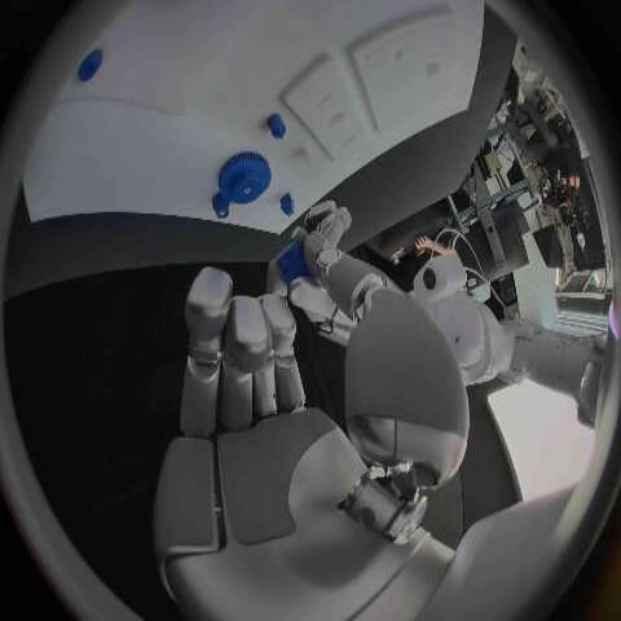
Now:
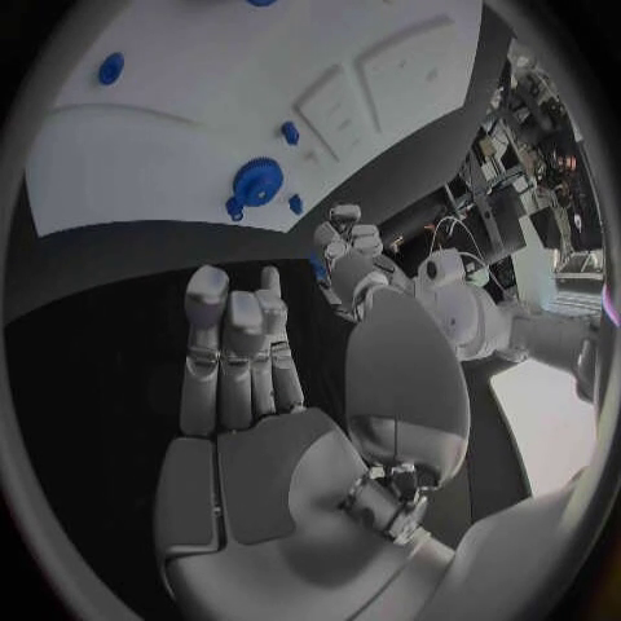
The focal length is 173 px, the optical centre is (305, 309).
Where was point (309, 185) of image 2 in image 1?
[301, 184]
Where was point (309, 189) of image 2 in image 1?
[301, 188]
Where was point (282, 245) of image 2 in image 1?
[273, 247]
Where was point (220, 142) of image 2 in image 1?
[202, 134]
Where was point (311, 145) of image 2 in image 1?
[300, 140]
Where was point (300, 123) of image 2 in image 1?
[288, 115]
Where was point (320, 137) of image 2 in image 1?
[310, 132]
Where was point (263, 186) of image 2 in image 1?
[249, 183]
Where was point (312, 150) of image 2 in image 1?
[302, 146]
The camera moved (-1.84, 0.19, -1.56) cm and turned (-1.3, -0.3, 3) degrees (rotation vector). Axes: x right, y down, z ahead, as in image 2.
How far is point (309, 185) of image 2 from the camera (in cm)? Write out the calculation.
Same point in image 1: (301, 184)
Lens distortion: too large to triangulate
Depth by eye ≈ 24.4 cm
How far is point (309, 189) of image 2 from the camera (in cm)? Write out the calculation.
Same point in image 1: (301, 188)
Lens distortion: too large to triangulate
Depth by eye ≈ 25.4 cm
